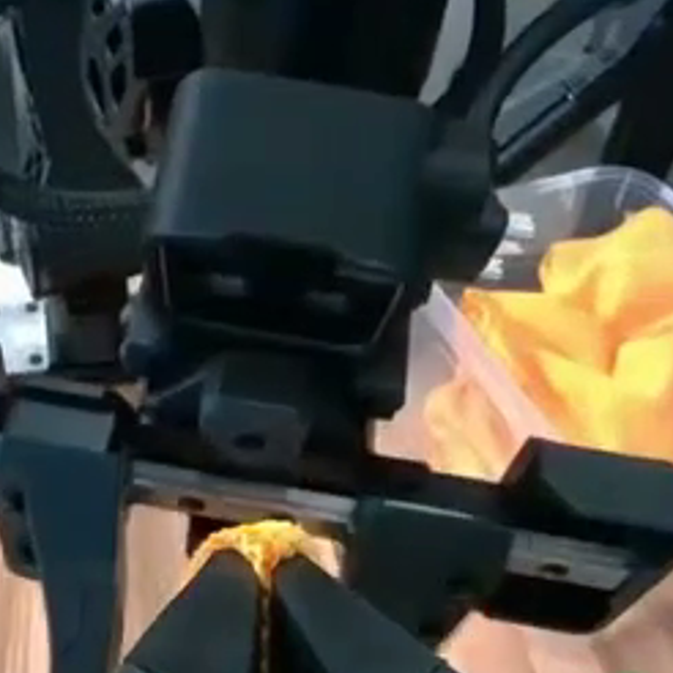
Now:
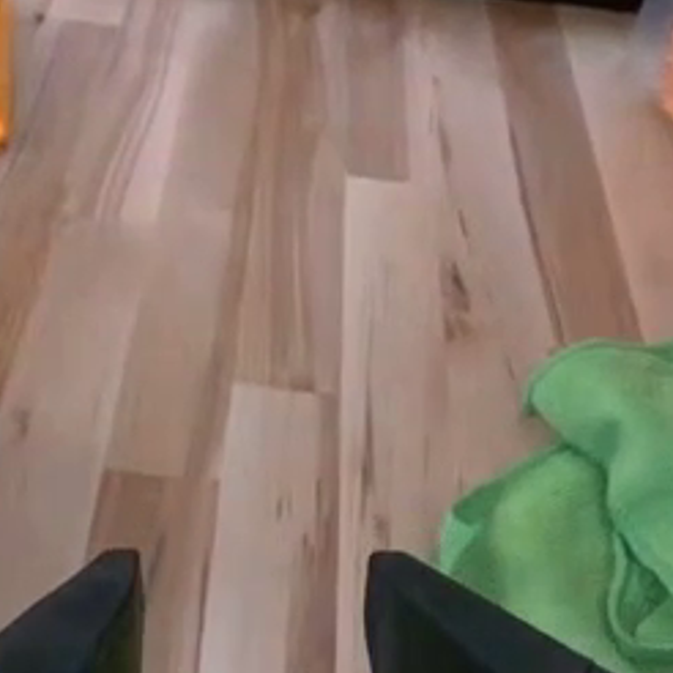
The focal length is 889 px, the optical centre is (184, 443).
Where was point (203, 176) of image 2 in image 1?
hidden
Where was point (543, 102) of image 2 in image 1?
hidden
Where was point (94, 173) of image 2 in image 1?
out of view
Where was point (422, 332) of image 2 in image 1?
out of view
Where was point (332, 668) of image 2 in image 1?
out of view
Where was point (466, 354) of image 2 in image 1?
out of view
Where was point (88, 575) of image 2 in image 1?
on the gripper
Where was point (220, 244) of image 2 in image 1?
out of view
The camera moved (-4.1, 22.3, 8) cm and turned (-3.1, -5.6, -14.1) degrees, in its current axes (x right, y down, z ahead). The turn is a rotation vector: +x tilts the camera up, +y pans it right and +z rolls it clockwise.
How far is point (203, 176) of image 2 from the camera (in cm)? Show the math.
Match in image 1: hidden, so can't triangulate
Depth by eye ~ 43.7 cm
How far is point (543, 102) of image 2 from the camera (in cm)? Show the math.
Match in image 1: hidden, so can't triangulate
Depth by eye ~ 49.1 cm
